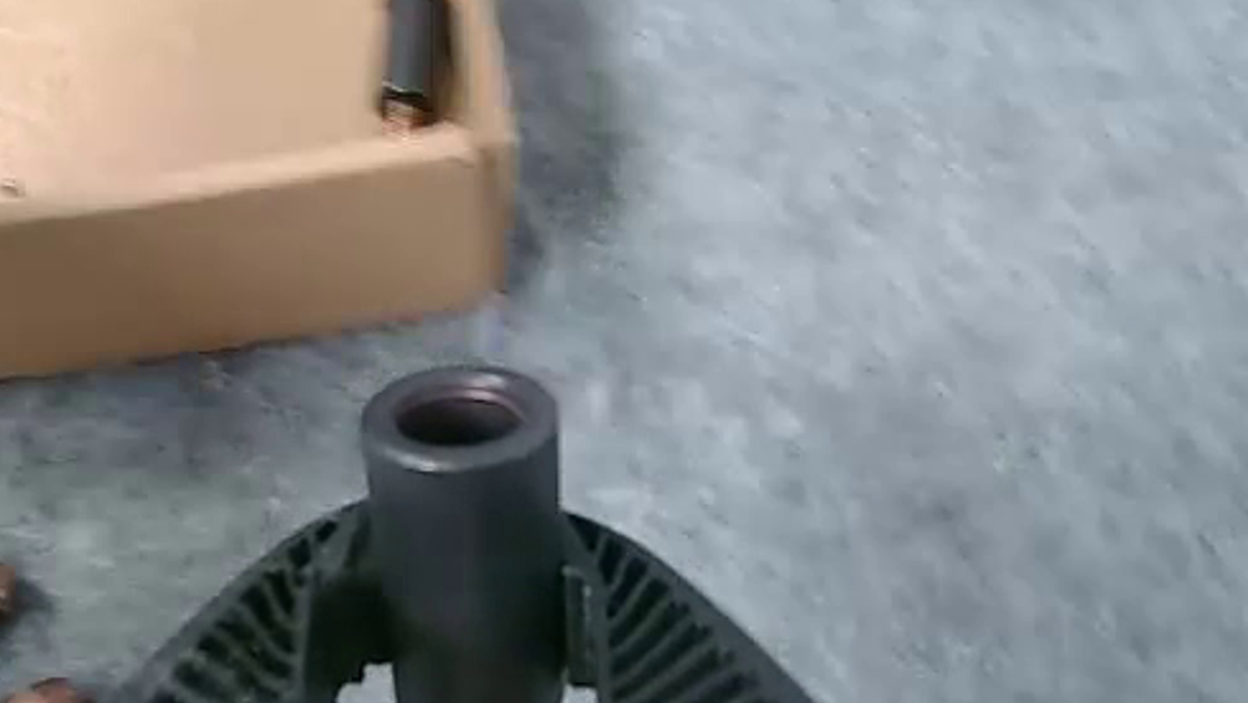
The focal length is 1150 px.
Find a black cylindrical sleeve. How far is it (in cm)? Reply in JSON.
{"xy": [464, 635], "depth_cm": 11.8}
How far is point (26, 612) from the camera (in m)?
0.26
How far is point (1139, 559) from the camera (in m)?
0.25
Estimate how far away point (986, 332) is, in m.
0.27
